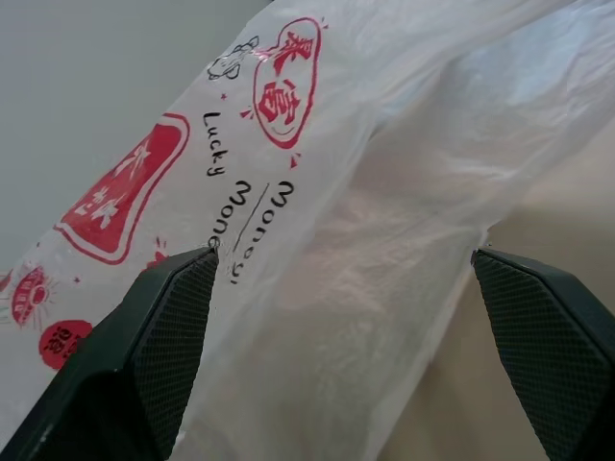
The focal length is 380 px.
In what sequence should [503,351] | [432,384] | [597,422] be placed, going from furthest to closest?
[432,384] → [503,351] → [597,422]

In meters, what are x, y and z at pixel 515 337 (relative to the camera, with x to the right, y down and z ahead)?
(0.047, 0.024, 0.084)

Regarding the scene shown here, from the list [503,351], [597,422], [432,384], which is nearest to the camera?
[597,422]

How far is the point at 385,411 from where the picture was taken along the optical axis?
0.479 ft

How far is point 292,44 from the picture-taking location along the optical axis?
0.17m

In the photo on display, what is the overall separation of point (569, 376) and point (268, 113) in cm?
13.7

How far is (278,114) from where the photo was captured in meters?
0.16

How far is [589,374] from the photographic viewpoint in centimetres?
6.1

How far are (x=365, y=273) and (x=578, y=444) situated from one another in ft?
0.36

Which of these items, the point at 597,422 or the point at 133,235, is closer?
the point at 597,422

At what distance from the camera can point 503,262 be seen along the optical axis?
90 millimetres

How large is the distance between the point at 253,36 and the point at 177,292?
0.15 m

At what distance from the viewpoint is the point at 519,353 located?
0.08m

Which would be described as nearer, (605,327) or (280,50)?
(605,327)

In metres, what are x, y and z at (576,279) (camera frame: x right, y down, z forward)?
(0.054, 0.009, 0.076)

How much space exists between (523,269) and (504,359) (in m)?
0.02

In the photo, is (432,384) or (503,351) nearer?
(503,351)

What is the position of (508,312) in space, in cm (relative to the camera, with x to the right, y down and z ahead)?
(4.7, 1.9, 8.7)

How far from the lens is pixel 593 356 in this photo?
0.06 m

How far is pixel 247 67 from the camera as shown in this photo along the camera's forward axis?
17.1 cm

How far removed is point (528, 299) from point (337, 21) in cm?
13.6

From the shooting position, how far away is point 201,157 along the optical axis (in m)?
0.17

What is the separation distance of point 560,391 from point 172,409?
0.235ft
